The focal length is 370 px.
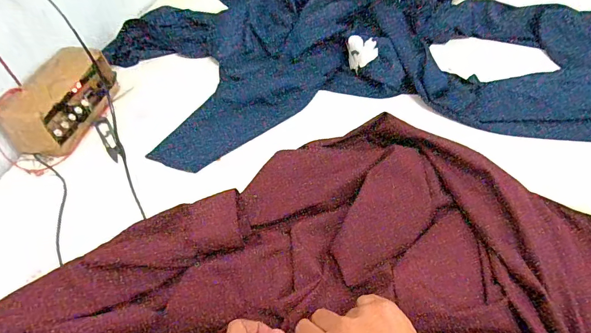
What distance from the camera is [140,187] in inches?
22.00

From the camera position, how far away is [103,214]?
0.532 meters

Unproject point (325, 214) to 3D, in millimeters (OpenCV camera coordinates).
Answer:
(39, 60, 455)

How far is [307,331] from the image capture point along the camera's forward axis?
1.048 ft

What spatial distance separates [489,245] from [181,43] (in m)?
0.686

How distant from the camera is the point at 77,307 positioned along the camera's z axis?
396 millimetres

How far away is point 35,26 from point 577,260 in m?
0.839

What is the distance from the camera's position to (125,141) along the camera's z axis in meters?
0.618

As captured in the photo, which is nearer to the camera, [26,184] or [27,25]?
[26,184]

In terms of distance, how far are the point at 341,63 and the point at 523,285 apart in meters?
0.501

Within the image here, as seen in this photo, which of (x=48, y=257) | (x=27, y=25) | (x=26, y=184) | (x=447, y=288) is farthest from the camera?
(x=27, y=25)

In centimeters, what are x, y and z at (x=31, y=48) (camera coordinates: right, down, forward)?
(-41.0, -18.3, 64.4)

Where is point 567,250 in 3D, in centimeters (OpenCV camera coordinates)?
(30.6, 9.4, 37.3)

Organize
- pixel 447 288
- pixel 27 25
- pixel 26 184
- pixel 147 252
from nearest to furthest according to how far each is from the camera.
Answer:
pixel 447 288 < pixel 147 252 < pixel 26 184 < pixel 27 25

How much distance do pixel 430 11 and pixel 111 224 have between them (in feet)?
2.330

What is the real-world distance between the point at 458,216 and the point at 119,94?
0.606 metres

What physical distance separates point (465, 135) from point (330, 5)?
391 mm

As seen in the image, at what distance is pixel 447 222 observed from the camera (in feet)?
1.365

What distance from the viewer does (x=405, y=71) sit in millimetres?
624

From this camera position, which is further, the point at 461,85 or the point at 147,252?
the point at 461,85

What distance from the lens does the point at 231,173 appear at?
55.2 centimetres

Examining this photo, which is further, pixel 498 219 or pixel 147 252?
pixel 147 252

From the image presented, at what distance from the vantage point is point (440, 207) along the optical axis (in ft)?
1.403
